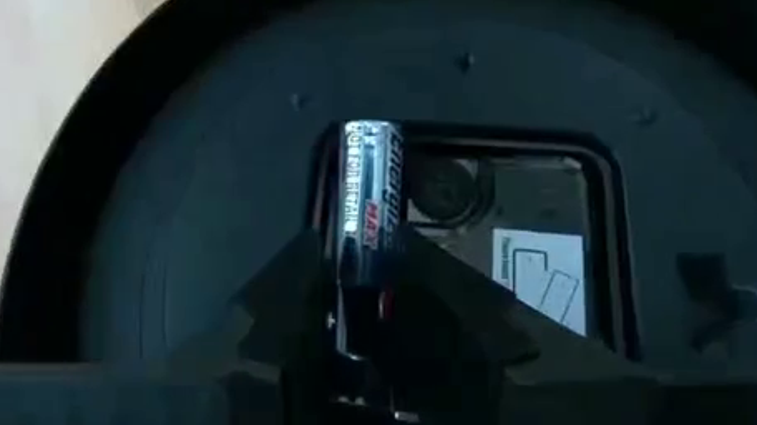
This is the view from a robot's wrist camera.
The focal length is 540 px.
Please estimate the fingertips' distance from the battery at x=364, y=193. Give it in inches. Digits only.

0.7

